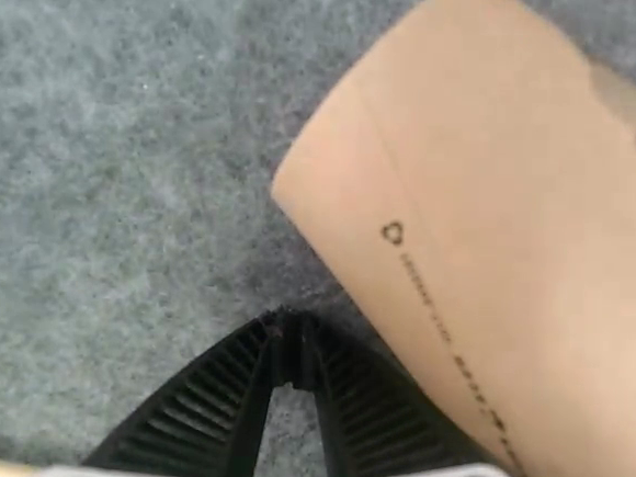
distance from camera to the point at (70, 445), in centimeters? 12.7 cm
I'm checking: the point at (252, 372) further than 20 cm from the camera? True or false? false
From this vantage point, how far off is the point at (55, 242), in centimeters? 12.4 cm
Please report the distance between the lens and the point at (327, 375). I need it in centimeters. 10.2 cm
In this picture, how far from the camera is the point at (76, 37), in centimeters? 12.3 cm
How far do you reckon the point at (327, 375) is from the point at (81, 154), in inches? 3.2 in
